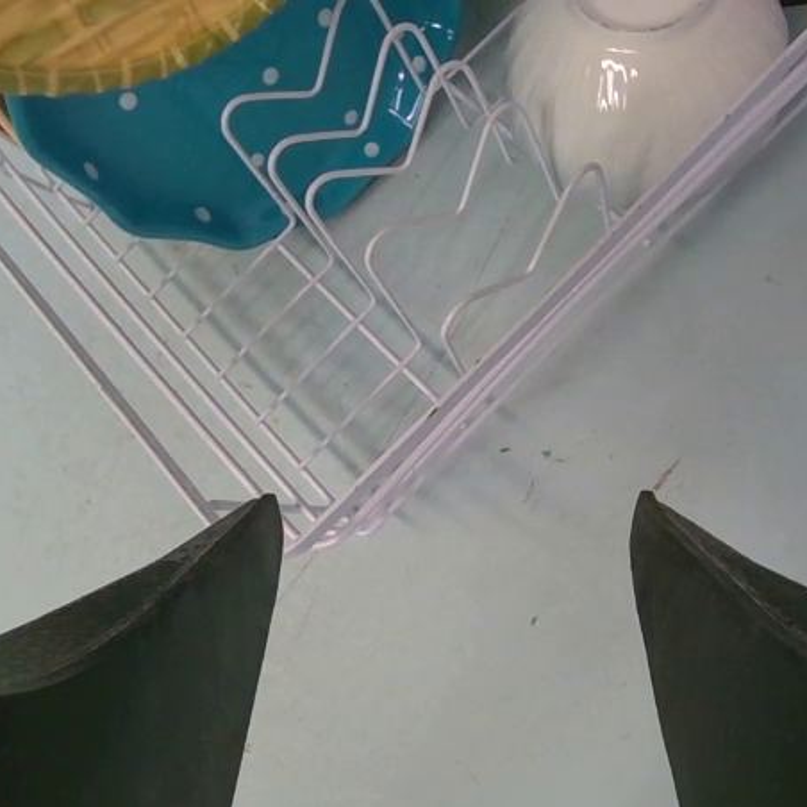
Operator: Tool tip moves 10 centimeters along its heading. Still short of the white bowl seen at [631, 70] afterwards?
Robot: Yes
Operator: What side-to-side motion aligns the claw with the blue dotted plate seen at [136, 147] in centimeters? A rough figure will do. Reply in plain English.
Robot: Roughly 12 centimeters to the left for the blue dotted plate.
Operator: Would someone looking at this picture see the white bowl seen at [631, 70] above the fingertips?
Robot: Yes.
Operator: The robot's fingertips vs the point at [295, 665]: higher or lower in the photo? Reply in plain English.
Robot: The robot's fingertips are higher in the photo.
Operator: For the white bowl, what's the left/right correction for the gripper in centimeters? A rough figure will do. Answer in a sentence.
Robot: That's 6 centimeters to the right.
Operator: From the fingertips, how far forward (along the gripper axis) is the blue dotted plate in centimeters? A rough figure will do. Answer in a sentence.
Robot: The blue dotted plate is 19 centimeters ahead.
